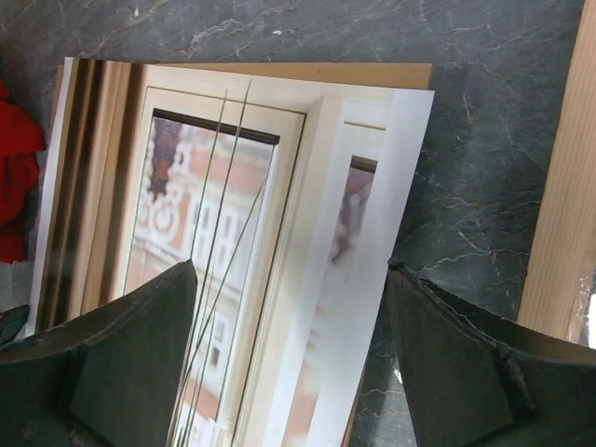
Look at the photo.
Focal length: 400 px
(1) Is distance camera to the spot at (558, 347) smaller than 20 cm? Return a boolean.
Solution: True
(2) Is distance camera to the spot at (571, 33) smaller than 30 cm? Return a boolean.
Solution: True
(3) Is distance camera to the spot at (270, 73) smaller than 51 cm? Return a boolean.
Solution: True
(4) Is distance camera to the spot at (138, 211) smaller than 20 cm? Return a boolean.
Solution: False
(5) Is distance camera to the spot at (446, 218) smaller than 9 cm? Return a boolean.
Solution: False
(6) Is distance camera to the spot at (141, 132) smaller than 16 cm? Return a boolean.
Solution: False
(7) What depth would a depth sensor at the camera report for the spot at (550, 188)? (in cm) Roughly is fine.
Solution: 13 cm
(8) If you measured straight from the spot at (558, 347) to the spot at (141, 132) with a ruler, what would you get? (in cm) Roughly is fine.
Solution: 25 cm
